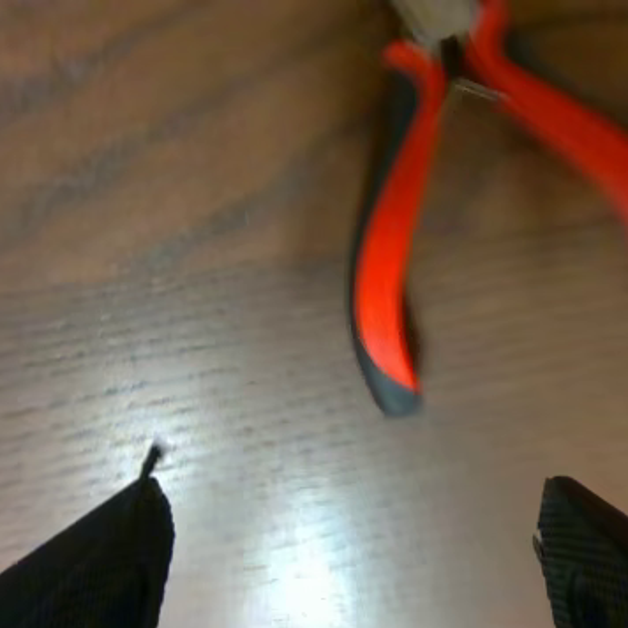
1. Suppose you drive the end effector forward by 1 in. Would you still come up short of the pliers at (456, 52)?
Yep.
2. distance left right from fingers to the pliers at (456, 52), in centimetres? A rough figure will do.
2 cm to the right.
